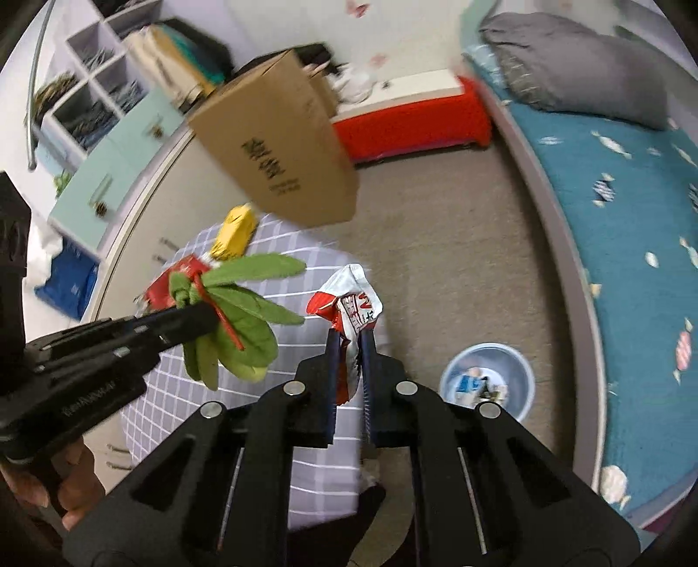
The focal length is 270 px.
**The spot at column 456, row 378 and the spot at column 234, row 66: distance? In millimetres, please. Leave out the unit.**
1737

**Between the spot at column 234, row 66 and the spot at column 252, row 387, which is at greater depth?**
spot at column 234, row 66

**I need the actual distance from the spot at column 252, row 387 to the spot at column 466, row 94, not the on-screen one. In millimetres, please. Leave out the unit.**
1404

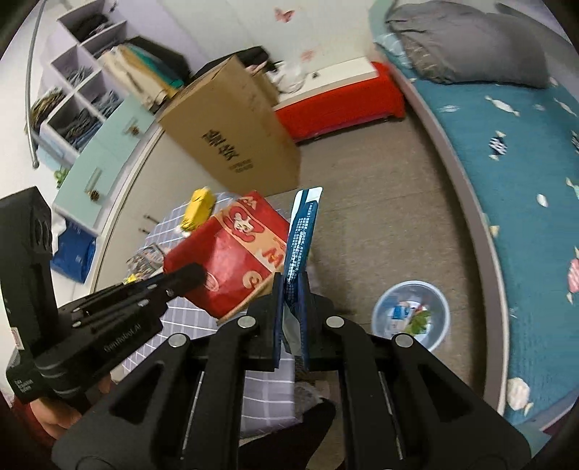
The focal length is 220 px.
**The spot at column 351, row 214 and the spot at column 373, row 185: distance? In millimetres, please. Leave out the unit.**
210

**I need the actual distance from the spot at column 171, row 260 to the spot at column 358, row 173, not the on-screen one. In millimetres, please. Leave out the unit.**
1210

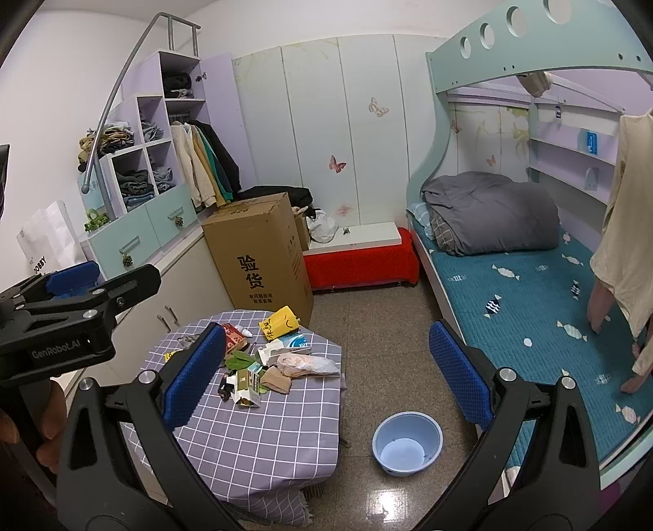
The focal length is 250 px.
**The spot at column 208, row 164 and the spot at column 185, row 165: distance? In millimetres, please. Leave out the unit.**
159

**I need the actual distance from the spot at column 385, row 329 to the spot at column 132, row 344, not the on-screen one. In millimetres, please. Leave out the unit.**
1365

